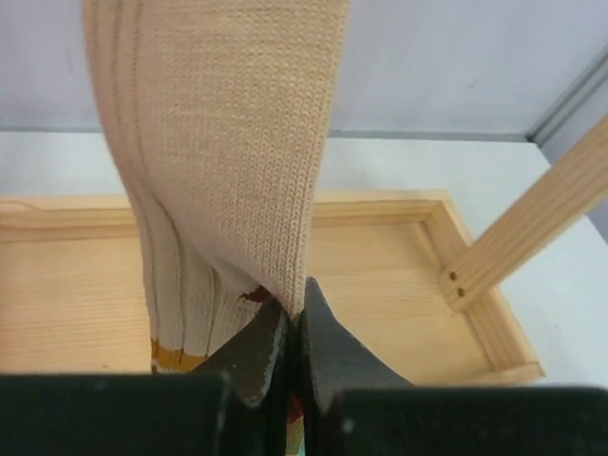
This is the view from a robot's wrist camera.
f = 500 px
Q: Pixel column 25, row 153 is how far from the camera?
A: 50 cm.
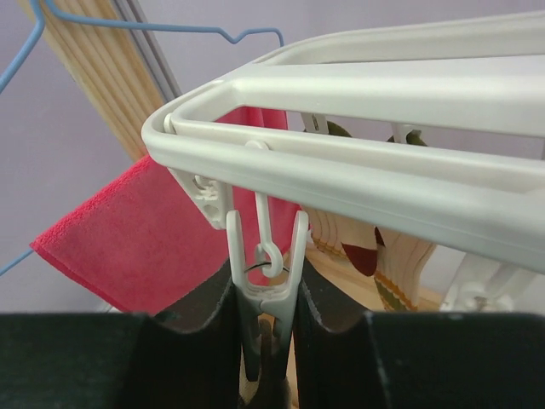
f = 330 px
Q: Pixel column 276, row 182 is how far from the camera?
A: 10 cm.
